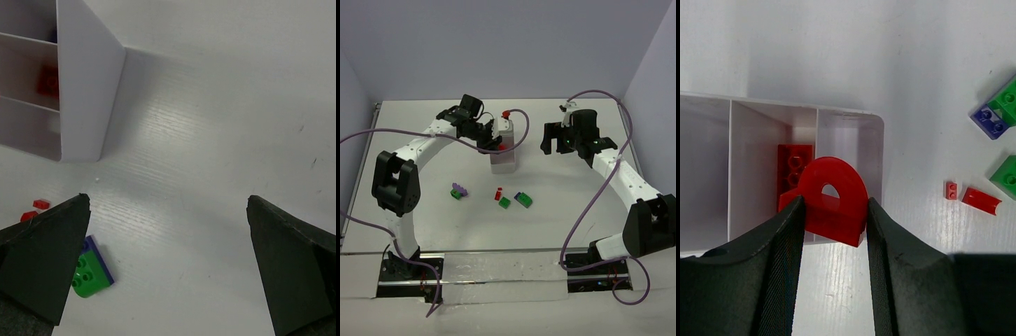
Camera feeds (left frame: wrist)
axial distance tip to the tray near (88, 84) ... 6 in.
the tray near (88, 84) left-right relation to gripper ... Left.
